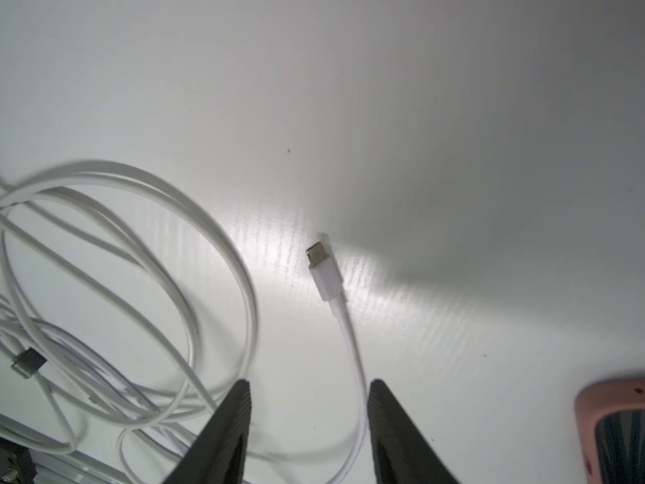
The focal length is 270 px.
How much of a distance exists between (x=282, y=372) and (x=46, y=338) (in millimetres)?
174

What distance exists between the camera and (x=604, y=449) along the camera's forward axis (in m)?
0.119

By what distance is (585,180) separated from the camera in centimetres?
9.3

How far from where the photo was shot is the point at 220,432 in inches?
2.72

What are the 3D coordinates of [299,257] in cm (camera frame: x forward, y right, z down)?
(12.3, -1.1, 0.6)

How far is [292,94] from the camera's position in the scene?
0.098 meters

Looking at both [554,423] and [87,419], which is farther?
[87,419]

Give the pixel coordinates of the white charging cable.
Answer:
(354, 356)

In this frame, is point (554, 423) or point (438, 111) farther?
point (554, 423)

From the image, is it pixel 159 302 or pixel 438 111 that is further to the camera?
pixel 159 302

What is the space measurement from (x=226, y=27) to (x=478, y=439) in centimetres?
20.4

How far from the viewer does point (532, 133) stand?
9.0cm

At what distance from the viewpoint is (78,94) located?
0.112 metres

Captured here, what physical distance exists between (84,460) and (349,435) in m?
0.276

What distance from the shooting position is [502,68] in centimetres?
8.5

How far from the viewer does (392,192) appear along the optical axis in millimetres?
105

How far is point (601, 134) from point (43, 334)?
0.309m

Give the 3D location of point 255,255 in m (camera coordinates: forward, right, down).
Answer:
(0.126, -0.032, 0.006)
